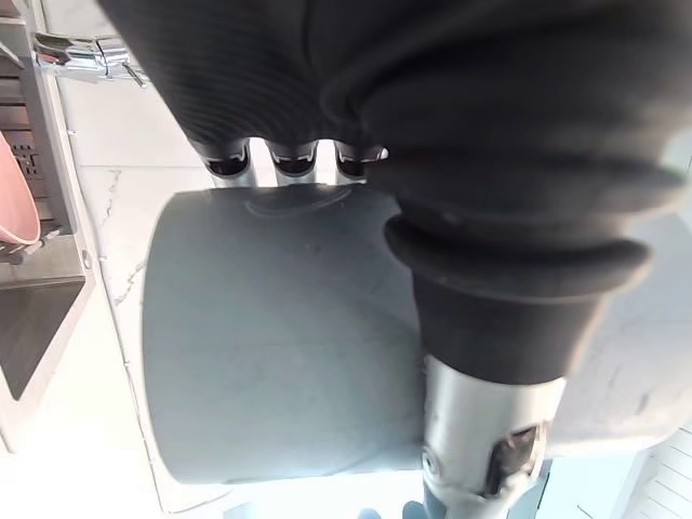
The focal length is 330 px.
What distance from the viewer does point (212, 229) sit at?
90 millimetres

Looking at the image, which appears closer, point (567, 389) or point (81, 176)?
point (567, 389)

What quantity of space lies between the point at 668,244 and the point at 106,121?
732mm

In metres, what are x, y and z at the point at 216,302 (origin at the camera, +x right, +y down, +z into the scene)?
(-0.036, 0.008, 0.084)

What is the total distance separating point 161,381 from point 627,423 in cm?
12.6

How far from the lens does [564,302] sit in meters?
0.056

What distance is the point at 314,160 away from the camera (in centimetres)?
12.6

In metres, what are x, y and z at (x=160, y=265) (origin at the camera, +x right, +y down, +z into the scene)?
(-0.052, -0.001, 0.087)

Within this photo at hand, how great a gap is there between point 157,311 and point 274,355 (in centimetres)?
3.2

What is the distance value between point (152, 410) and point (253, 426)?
2.5cm

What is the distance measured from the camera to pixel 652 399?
9.2 centimetres

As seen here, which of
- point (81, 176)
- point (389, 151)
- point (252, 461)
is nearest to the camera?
point (389, 151)

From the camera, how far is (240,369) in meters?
0.081

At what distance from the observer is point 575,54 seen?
0.042 m

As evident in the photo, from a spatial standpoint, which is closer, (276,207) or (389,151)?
(389,151)

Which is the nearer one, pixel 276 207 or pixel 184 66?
pixel 184 66

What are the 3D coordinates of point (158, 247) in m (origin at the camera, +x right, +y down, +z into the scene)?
(-0.054, -0.006, 0.090)

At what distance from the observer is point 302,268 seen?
0.282 ft

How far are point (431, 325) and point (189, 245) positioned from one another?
0.218 feet

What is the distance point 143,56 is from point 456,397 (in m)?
0.095

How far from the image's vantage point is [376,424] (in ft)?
0.278

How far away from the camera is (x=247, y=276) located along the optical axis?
86 millimetres

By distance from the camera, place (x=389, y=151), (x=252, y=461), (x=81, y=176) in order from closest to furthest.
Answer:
(x=389, y=151) → (x=252, y=461) → (x=81, y=176)
